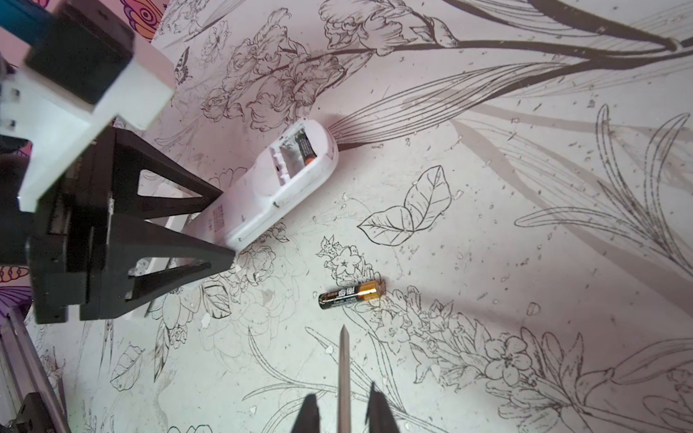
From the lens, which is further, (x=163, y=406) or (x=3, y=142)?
(x=163, y=406)

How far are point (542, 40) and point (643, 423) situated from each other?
0.191m

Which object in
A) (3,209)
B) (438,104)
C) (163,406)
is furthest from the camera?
(163,406)

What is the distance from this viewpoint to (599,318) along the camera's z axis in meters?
0.143

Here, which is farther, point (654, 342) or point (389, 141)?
point (389, 141)

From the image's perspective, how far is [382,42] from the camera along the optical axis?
0.863 ft

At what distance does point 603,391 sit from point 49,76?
260 mm

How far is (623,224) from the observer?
14.9cm

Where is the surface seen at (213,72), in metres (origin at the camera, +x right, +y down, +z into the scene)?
(-0.162, -0.164, 0.393)

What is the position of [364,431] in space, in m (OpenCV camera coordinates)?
(0.010, 0.117, 0.179)

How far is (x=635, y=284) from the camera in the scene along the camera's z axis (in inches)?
5.54

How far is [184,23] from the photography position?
18.87 inches

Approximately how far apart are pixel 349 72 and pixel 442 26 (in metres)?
0.078

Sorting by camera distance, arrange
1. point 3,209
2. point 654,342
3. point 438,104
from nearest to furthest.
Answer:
point 654,342, point 3,209, point 438,104

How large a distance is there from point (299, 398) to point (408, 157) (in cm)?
16.7

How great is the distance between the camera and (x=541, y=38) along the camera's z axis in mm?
197

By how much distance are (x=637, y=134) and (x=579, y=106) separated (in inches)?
1.18

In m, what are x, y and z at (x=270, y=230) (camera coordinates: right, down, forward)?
(-0.064, 0.012, 0.264)

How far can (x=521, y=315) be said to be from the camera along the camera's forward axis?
0.519 feet

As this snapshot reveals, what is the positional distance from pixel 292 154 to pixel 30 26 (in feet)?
0.435

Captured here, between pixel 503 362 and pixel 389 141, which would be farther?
pixel 389 141

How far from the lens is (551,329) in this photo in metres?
0.150

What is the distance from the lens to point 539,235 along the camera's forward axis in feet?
0.543
